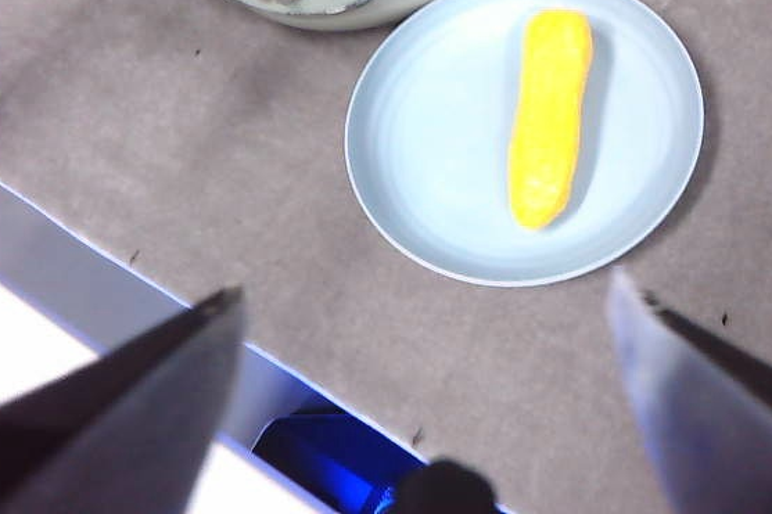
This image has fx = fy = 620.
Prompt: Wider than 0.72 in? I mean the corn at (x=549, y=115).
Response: yes

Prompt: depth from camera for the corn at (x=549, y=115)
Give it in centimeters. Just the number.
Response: 33.3

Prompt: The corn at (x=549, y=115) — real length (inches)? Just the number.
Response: 4.9

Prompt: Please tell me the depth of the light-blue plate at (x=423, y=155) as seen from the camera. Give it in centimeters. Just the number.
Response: 37.7

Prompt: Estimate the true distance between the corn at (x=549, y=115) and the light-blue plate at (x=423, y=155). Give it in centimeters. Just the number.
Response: 8.4

